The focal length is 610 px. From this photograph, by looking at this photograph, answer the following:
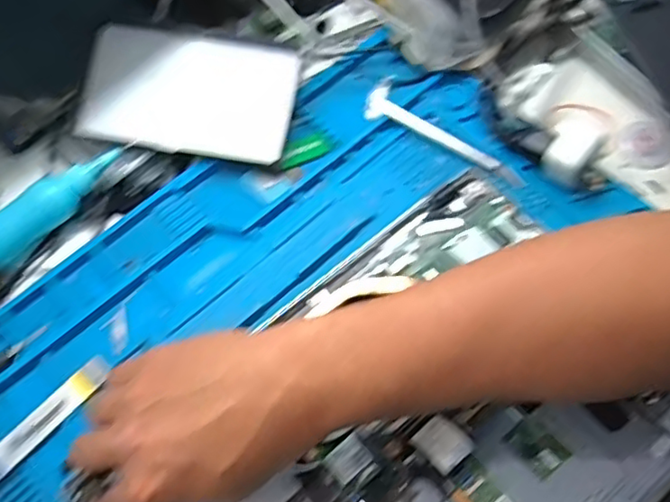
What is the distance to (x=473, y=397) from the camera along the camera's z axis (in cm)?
29.7

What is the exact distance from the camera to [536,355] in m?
0.287

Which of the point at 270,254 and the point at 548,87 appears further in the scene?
the point at 548,87

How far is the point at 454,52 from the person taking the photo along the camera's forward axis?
517mm

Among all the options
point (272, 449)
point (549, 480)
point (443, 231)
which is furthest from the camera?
point (443, 231)

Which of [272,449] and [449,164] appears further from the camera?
[449,164]

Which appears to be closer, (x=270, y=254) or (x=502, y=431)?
(x=502, y=431)

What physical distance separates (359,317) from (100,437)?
6.00 inches

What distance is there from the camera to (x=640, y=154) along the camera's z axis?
0.478 meters

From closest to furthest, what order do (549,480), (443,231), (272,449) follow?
(272,449) < (549,480) < (443,231)

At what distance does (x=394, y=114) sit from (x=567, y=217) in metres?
0.160

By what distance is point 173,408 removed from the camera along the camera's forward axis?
0.992 ft

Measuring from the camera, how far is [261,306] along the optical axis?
43.8 centimetres

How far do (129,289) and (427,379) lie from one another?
26.3 centimetres

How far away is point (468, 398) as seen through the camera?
297 mm

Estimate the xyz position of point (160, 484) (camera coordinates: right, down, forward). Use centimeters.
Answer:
(-8.3, 11.3, 29.2)

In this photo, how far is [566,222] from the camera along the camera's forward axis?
0.453m

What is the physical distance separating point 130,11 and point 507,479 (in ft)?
1.709

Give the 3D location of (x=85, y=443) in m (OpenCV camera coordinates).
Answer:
(-0.135, 0.105, 0.330)

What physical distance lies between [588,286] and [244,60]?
340 mm

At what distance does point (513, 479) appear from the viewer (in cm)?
36.7

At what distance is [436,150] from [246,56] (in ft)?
0.567

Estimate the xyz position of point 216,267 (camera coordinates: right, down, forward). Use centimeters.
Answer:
(-8.8, 1.3, 46.0)
